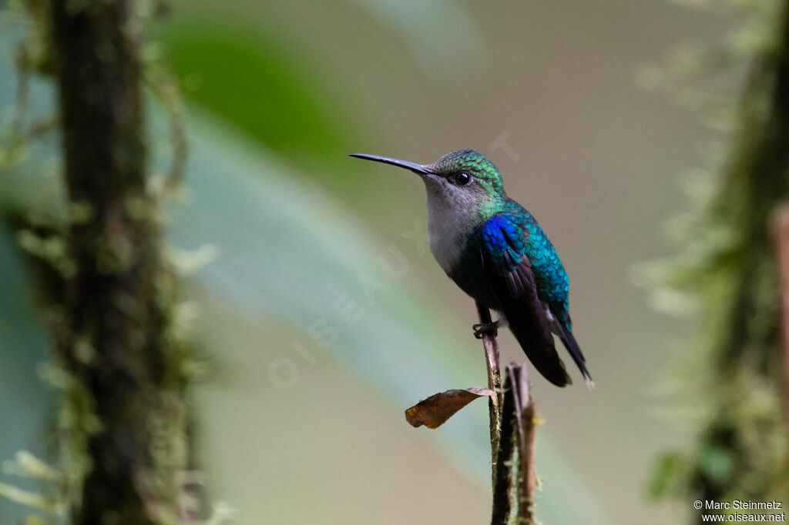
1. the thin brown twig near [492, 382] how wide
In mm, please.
3 mm.
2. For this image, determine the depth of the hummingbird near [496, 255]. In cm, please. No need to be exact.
30 cm.
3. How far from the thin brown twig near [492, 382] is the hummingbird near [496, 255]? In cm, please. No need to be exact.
4 cm.
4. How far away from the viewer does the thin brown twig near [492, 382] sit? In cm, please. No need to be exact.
27 cm.
